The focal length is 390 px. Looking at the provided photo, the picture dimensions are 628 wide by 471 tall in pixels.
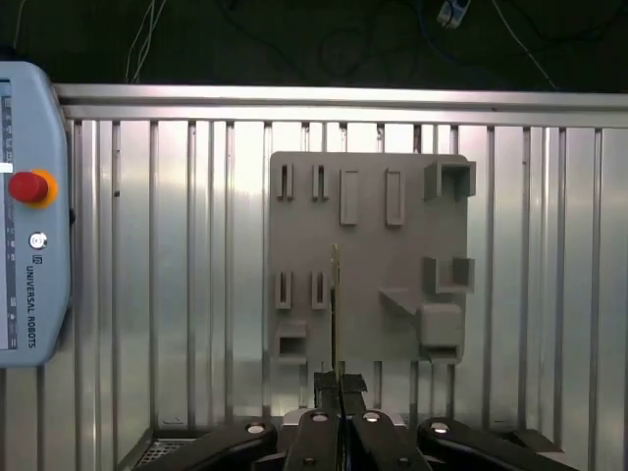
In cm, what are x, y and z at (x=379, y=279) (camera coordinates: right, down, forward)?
(7.0, 3.9, 40.6)

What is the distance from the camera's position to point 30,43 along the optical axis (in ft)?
3.990

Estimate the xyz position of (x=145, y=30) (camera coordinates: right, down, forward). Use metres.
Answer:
(-0.529, -0.668, 1.221)

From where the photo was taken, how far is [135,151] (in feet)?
1.332

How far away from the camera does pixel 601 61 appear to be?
1.254 metres

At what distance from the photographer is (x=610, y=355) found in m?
0.418

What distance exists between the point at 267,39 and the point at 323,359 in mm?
1125

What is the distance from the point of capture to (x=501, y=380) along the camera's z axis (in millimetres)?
417

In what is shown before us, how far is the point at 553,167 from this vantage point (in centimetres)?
41.7

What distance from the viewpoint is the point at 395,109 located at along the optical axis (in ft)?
1.370

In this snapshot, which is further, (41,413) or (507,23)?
(507,23)

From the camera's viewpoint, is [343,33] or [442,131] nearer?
[442,131]

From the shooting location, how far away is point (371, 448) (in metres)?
0.099

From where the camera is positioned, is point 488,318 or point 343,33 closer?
point 488,318

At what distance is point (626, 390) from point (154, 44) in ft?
4.606

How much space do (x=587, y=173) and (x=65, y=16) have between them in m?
1.490

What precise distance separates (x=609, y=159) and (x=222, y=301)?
1.459 feet
